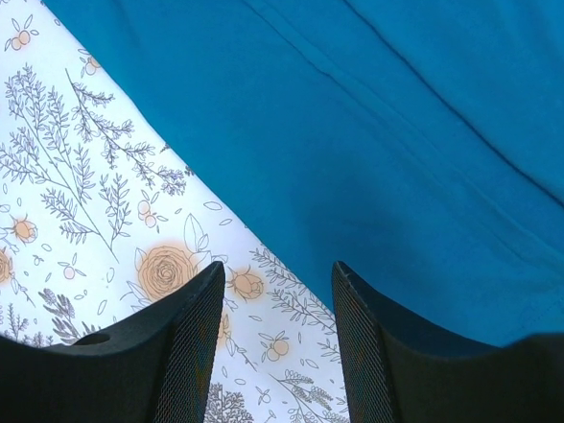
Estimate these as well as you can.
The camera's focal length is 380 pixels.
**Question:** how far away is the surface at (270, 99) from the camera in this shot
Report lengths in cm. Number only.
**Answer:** 23.0

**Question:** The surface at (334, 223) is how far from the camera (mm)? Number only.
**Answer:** 226

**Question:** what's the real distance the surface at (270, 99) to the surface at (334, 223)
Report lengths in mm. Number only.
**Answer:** 85

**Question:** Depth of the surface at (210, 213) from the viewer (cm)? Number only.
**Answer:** 24.4

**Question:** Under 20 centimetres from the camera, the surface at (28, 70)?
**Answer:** nope

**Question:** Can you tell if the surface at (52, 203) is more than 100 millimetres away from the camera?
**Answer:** yep

